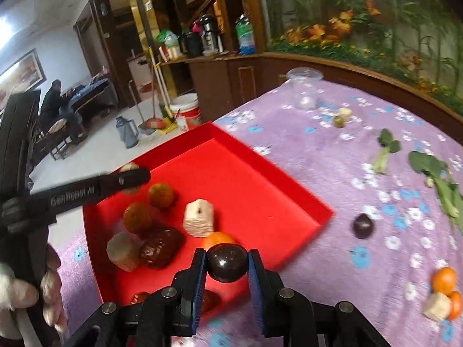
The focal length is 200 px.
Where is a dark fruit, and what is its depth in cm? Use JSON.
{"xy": [226, 263], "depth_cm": 10.6}
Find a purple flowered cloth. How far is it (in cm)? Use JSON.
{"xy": [325, 179], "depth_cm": 24.7}
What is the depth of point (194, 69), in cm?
135.9
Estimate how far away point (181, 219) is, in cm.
23.4
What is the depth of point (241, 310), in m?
0.16
